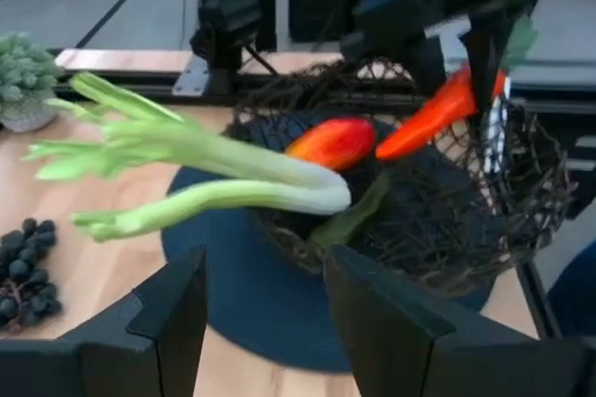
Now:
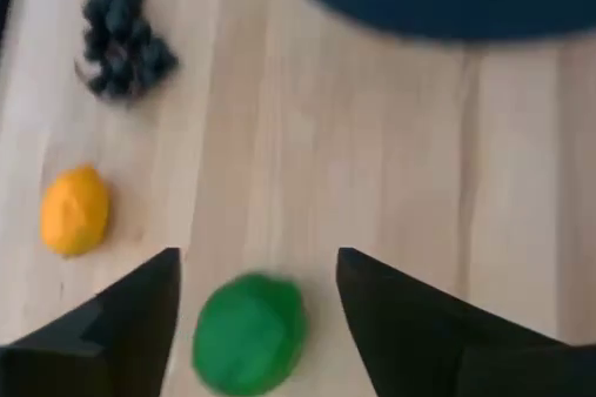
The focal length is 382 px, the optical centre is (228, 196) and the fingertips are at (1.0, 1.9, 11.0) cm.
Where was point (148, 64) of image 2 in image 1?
[34, 309]
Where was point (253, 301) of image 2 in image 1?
out of view
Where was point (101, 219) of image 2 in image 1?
out of view
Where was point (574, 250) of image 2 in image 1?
out of view
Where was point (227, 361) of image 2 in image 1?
out of view
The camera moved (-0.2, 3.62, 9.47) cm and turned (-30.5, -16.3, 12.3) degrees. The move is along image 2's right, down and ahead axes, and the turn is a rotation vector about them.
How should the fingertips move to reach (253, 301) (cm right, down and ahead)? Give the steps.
Same point in image 1: out of view, so can't triangulate
Depth by eye ≈ 21.9 cm
Right of the camera = (x - centre x) × depth / focal length = (253 - 228) × 21.9 / 382 = 1.4 cm
Down from the camera = (y - centre y) × depth / focal length = (301 - 196) × 21.9 / 382 = 6.0 cm
From the fingertips = (right, down, depth) - fingertips = (1.4, 6.0, 21.9) - (1.0, 1.9, 11.0) = (0.4, 4.1, 10.9) cm
Between the fingers? no
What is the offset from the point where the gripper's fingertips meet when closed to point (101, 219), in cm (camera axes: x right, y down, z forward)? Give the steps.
Same point in image 1: out of view, so can't triangulate
Depth by eye ≈ 32.3 cm
Right of the camera = (x - centre x) × depth / focal length = (101 - 228) × 32.3 / 382 = -10.7 cm
Down from the camera = (y - centre y) × depth / focal length = (219 - 196) × 32.3 / 382 = 1.9 cm
From the fingertips = (right, down, depth) - fingertips = (-10.7, 1.9, 32.3) - (1.0, 1.9, 11.0) = (-11.7, 0.0, 21.3) cm
Between the fingers? no
